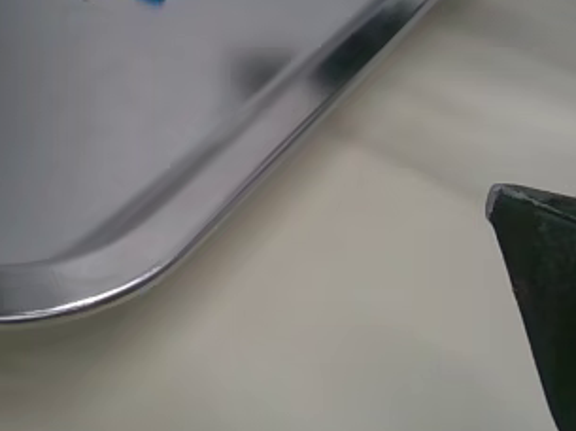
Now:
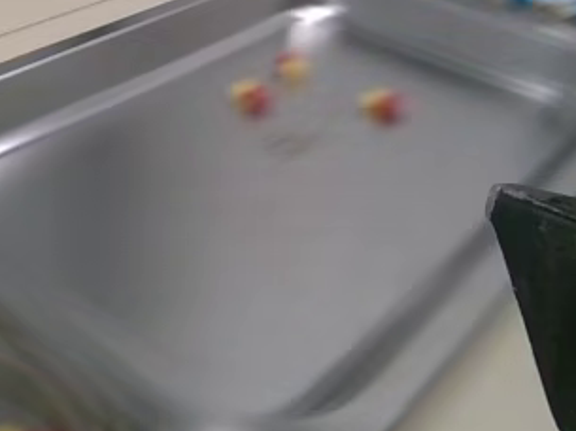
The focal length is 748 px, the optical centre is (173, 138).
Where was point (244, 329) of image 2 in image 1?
[27, 169]
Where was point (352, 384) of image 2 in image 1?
[150, 221]
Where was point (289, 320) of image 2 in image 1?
[84, 156]
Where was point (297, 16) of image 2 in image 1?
out of view
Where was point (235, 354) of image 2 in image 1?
[12, 195]
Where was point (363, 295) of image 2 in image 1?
[174, 128]
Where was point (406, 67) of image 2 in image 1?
out of view
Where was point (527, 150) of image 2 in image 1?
out of view
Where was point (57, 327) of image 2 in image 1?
out of view
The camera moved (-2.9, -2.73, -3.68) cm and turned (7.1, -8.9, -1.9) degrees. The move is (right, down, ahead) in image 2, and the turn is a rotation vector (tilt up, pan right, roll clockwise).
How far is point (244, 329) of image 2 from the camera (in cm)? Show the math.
Same point in image 1: (27, 169)
Lens distortion: small
Corrected for the turn = (27, 169) rotated by (-7.1, 8.9, 1.9) degrees = (142, 259)
Shift in x = 142 - 244 = -102 px
Pixels from centre = 142 - 173 = -31 px
Depth = (focal length * move right - pixels from centre * move ahead) / shift = (748 * (-2.9) - (-31) * (-3.68)) / (-102) = (-2169.2 - 114.08) / (-102) = -2283.28 / (-102) = 22.4 cm
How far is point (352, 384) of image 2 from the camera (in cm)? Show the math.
Same point in image 1: (150, 221)
Lens distortion: small
Corrected for the turn = (150, 221) rotated by (-7.1, 8.9, 1.9) degrees = (263, 319)
Shift in x = 263 - 352 = -89 px
Pixels from centre = 263 - 173 = 90 px
Depth = (focal length * move right - pixels from centre * move ahead) / shift = (748 * (-2.9) - 90 * (-3.68)) / (-89) = (-2169.2 - (-331.2)) / (-89) = -1838 / (-89) = 20.7 cm
